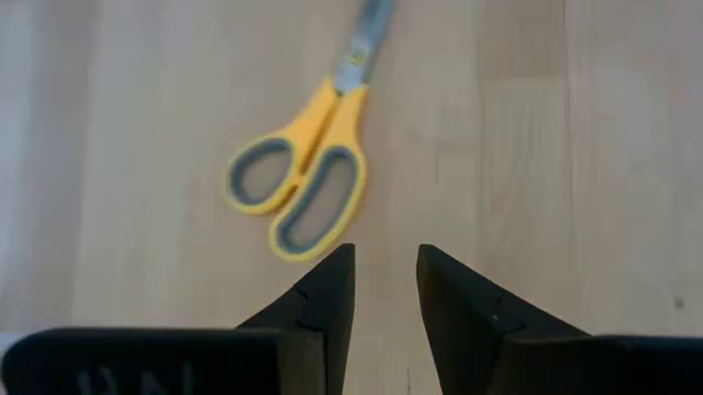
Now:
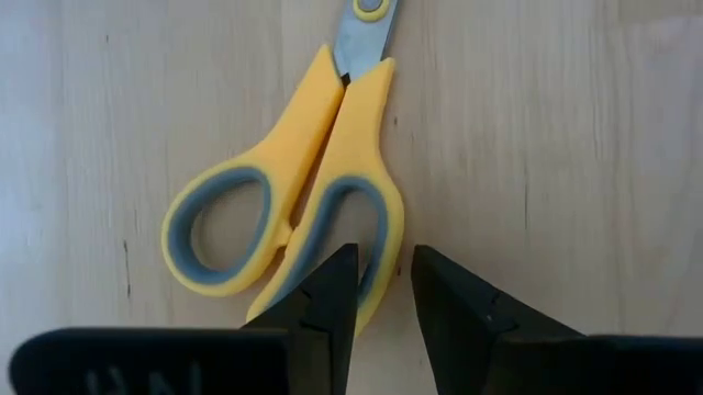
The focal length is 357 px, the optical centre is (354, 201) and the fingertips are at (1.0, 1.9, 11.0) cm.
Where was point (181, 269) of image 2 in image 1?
[232, 196]
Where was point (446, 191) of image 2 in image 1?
[392, 161]
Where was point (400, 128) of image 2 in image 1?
[368, 126]
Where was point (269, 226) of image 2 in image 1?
[289, 173]
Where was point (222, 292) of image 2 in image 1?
[256, 211]
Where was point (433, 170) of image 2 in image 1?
[385, 148]
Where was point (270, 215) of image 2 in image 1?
[290, 166]
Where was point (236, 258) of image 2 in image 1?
[267, 190]
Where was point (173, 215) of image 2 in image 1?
[232, 163]
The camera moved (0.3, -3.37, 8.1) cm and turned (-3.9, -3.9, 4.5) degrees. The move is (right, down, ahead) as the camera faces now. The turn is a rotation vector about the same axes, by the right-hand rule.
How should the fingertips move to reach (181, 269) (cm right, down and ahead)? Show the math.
In image 1: (232, 196)
Lens distortion: small
Without the rotation = (232, 196) rotated by (3.9, 3.9, -4.5) degrees = (257, 180)
Parallax in y = 180 - 269 = -89 px
Pixels from centre = 180 - 201 = -21 px
Depth = (focal length × move down - pixels from centre × move ahead) / parallax = (357 × (-3.37) - (-21) × 8.1) / (-89) = (-1203.09 - (-170.1)) / (-89) = -1032.99 / (-89) = 11.6 cm
Right of the camera = (x - centre x) × depth / focal length = (181 - 354) × 11.6 / 357 = -5.6 cm
Down from the camera = (y - centre y) × depth / focal length = (269 - 201) × 11.6 / 357 = 2.2 cm
Offset = (right, down, depth) - fingertips = (-5.6, 2.2, 11.6) - (1.0, 1.9, 11.0) = (-6.6, 0.3, 0.6) cm
Is that point where the fingertips would close? no
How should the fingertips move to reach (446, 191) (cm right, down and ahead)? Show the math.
In image 1: (392, 161)
Lens distortion: small
Without the rotation = (392, 161) rotated by (3.9, 3.9, -4.5) degrees = (413, 132)
Parallax in y = 132 - 191 = -59 px
Pixels from centre = 132 - 201 = -69 px
Depth = (focal length × move down - pixels from centre × move ahead) / parallax = (357 × (-3.37) - (-69) × 8.1) / (-59) = (-1203.09 - (-558.9)) / (-59) = -644.19 / (-59) = 10.9 cm
Right of the camera = (x - centre x) × depth / focal length = (446 - 354) × 10.9 / 357 = 2.8 cm
Down from the camera = (y - centre y) × depth / focal length = (191 - 201) × 10.9 / 357 = -0.3 cm
Offset = (right, down, depth) - fingertips = (2.8, -0.3, 10.9) - (1.0, 1.9, 11.0) = (1.8, -2.2, -0.1) cm
Is that point where the fingertips would close? no
